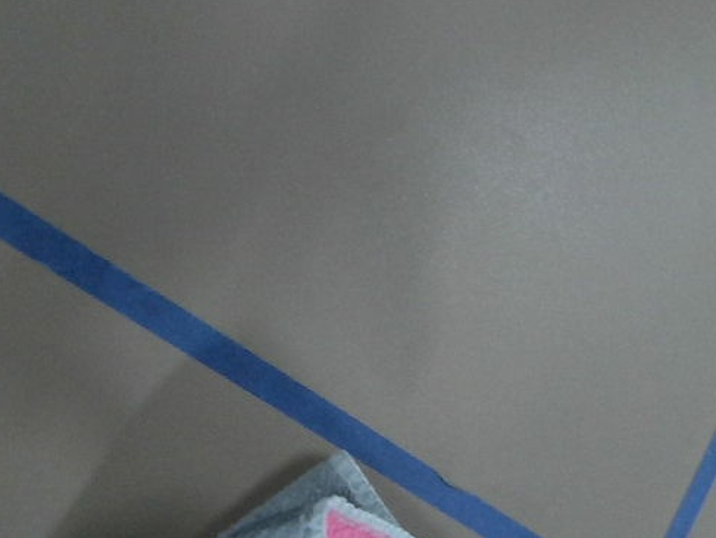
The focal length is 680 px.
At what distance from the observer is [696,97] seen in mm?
251

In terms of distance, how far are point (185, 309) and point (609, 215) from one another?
0.147 metres

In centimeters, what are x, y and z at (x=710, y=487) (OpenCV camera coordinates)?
(13.4, 8.3, 25.4)

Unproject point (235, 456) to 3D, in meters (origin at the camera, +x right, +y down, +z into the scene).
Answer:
(-0.035, 0.054, 0.194)

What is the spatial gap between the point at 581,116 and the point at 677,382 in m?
0.103

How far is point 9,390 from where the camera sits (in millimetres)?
174

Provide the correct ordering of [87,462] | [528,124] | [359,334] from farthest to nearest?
[528,124] > [359,334] > [87,462]

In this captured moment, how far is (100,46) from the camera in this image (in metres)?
0.183

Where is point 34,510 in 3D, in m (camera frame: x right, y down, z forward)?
(-0.085, 0.063, 0.176)

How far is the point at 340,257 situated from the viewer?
205 mm

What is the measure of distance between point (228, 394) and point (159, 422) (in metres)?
0.020

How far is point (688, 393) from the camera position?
0.822 feet

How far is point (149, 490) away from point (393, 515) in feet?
0.244

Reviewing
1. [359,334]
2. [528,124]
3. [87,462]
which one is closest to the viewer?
[87,462]

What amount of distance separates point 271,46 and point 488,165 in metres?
0.077

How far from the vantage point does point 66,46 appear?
180 mm

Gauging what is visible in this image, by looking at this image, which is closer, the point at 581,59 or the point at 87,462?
the point at 87,462

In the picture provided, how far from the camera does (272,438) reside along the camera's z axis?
19.7 centimetres

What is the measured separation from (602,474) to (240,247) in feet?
0.488

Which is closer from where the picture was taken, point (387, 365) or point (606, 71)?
point (387, 365)

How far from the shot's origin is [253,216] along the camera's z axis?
7.72 inches

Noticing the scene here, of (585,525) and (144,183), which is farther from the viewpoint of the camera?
(585,525)

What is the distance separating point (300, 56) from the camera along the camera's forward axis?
0.660 feet
